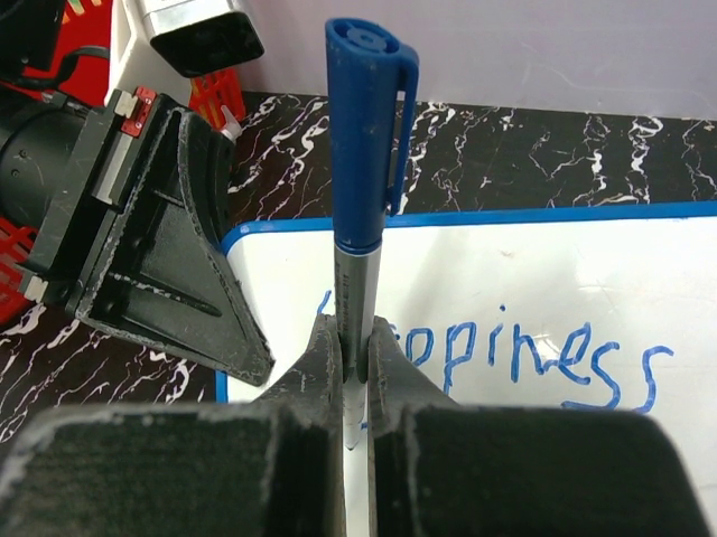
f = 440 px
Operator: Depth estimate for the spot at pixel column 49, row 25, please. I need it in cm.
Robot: 19.4 cm.
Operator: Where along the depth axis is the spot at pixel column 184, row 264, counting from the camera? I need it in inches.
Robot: 7.5 in.
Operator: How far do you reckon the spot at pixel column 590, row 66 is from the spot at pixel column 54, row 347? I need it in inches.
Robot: 22.3 in.
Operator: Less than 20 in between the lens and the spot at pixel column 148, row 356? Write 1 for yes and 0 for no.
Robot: 1
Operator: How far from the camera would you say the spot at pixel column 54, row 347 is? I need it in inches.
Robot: 15.1 in.
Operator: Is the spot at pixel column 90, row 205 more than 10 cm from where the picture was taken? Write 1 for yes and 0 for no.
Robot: 1
